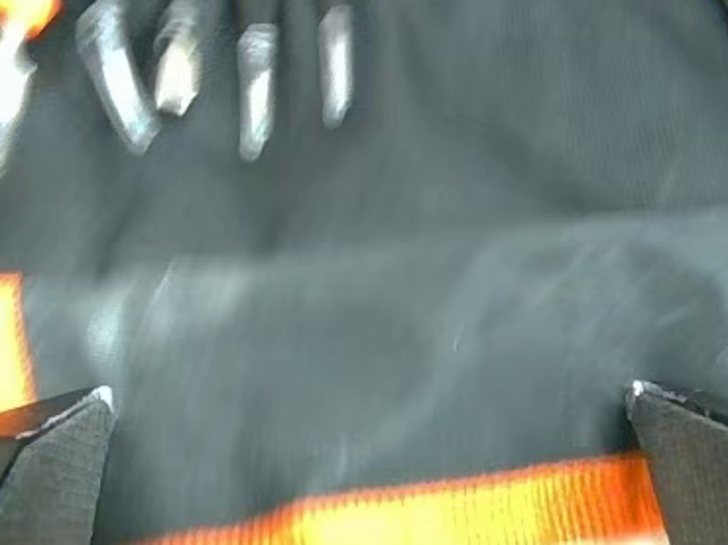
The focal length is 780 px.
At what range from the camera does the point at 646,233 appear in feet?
0.41

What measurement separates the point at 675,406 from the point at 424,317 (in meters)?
0.03

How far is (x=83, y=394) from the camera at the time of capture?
0.313 ft

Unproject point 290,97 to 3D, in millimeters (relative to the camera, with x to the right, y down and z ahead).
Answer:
(-13, -30, 134)

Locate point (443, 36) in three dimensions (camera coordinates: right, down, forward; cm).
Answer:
(1.5, -4.5, 15.2)

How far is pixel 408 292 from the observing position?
0.372ft

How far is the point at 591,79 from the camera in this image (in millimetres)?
151

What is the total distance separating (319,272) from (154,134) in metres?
0.04

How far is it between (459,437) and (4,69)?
88 mm

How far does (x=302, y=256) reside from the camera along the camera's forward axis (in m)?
0.12

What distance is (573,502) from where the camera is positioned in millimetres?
99

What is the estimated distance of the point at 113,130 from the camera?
4.76 inches

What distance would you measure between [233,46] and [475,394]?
0.08 meters

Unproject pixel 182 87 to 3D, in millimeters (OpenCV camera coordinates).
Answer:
(-30, -31, 129)

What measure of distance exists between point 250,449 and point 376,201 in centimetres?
4.5

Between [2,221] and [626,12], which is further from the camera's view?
[626,12]

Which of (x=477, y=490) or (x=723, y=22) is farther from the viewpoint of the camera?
(x=723, y=22)

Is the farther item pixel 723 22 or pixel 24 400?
pixel 723 22

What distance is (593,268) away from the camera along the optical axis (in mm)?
118

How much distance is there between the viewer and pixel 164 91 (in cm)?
12.8

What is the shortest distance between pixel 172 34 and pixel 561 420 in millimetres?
91
